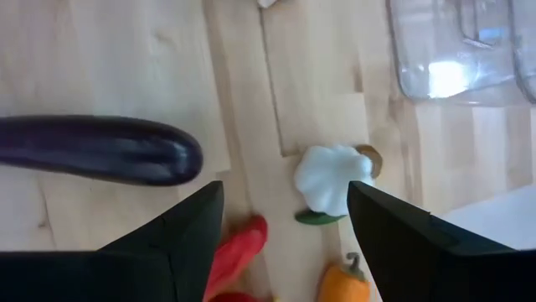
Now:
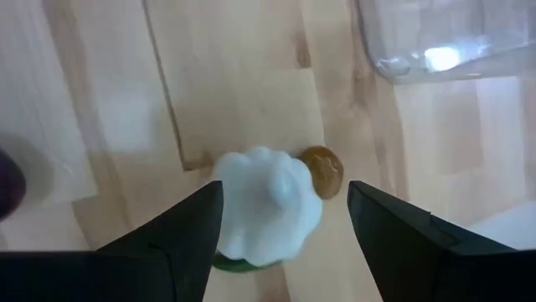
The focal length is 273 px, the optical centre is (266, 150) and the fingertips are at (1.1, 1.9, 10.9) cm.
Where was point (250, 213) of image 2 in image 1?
[336, 182]
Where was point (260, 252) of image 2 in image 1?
[338, 207]
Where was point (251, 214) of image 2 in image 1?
[336, 183]
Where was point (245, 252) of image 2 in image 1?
[329, 207]
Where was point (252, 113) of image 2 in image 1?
[325, 122]
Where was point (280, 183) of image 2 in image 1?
[362, 165]
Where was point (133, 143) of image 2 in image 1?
[254, 140]
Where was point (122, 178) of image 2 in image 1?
[245, 160]
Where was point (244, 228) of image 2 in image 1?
[331, 191]
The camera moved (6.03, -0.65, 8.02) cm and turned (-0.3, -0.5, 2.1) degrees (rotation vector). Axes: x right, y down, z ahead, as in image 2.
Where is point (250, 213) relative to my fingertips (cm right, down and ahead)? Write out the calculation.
Same point in image 1: (336, 182)
Lens distortion: small
Without the rotation = (336, 182) rotated by (0.3, 0.5, -2.1) degrees = (340, 178)
Disparity in x = 340 - 250 = 90 px
Pixels from centre = 340 - 266 = 74 px
Depth = (focal length * move right - pixels from centre * move ahead) / disparity = (273 * 6.03 - 74 * 8.02) / 90 = (1646.19 - 593.48) / 90 = 1052.71 / 90 = 11.7 cm
Right of the camera = (x - centre x) * depth / focal length = (250 - 266) * 11.7 / 273 = -0.7 cm
Down from the camera = (y - centre y) * depth / focal length = (213 - 150) * 11.7 / 273 = 2.7 cm
Offset = (right, down, depth) - fingertips = (-0.7, 2.7, 11.7) - (1.1, 1.9, 10.9) = (-1.8, 0.8, 0.8) cm
If I closed now, would that point be between the fingertips? maybe
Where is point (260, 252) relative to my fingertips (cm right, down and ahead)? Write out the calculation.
Same point in image 1: (338, 207)
Lens distortion: small
Without the rotation = (338, 207) rotated by (0.3, 0.5, -2.1) degrees = (342, 203)
Disparity in x = 342 - 260 = 82 px
Pixels from centre = 342 - 266 = 76 px
Depth = (focal length * move right - pixels from centre * move ahead) / disparity = (273 * 6.03 - 76 * 8.02) / 82 = (1646.19 - 609.52) / 82 = 1036.67 / 82 = 12.6 cm
Right of the camera = (x - centre x) * depth / focal length = (260 - 266) * 12.6 / 273 = -0.3 cm
Down from the camera = (y - centre y) * depth / focal length = (252 - 150) * 12.6 / 273 = 4.7 cm
Offset = (right, down, depth) - fingertips = (-0.3, 4.7, 12.6) - (1.1, 1.9, 10.9) = (-1.4, 2.8, 1.7) cm
If I closed now, would that point be between the fingertips? no
